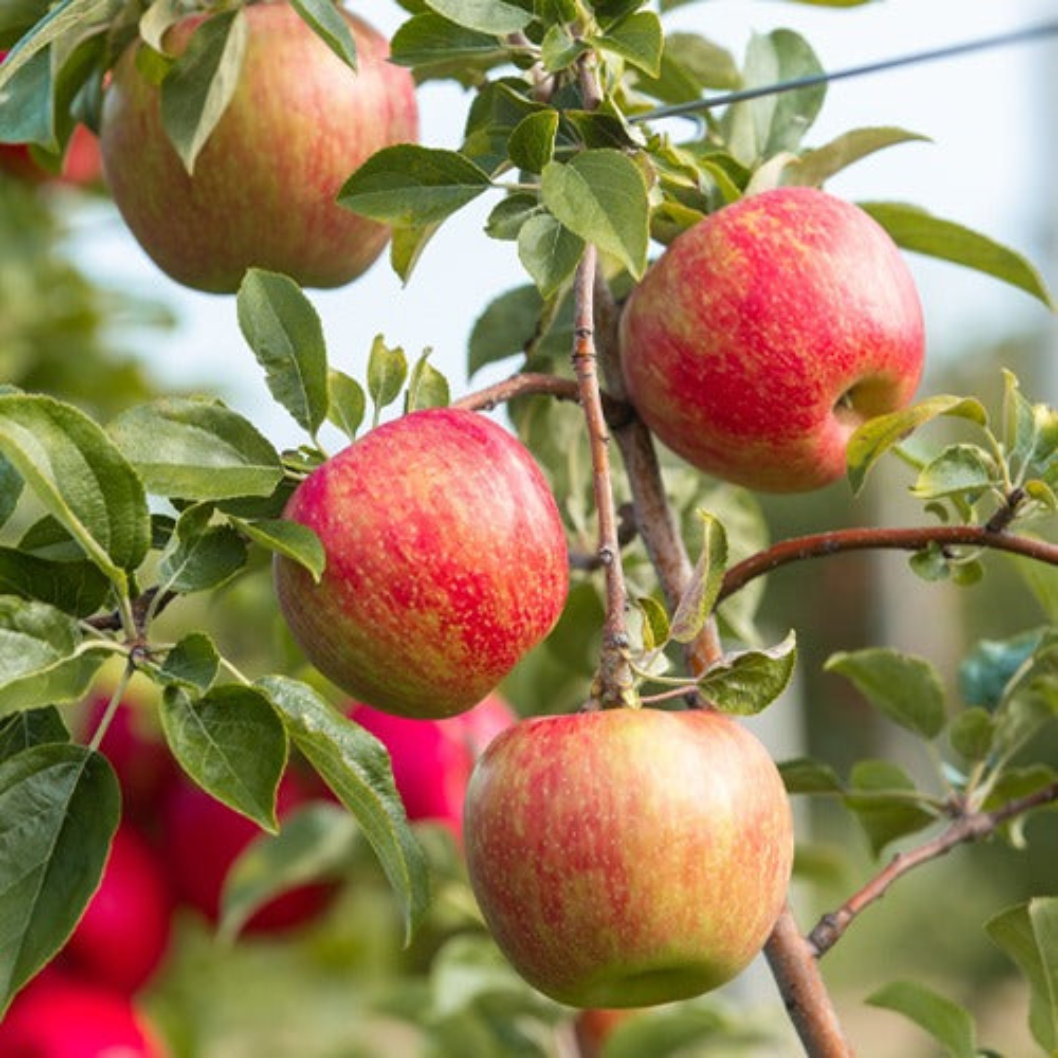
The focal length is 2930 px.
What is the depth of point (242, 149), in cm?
87.8
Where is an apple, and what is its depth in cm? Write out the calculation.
Pixel: (629, 853)
Edges: (468, 853), (790, 853)
Size in pixels = 790 − 468 = 322 px
True size ≈ 8.0 cm
Distance = focal length × true size / size in pixels = 2930 × 8.0 / 322 = 72.8 cm
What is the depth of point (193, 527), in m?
0.75
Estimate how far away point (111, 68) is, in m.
0.91
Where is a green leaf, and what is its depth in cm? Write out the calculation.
Pixel: (356, 786)
Edges: (280, 676), (428, 902)
Size in pixels = √((428 − 280)² + (902 − 676)²) = 270 px
True size ≈ 6.7 cm
Distance = focal length × true size / size in pixels = 2930 × 6.7 / 270 = 72.7 cm
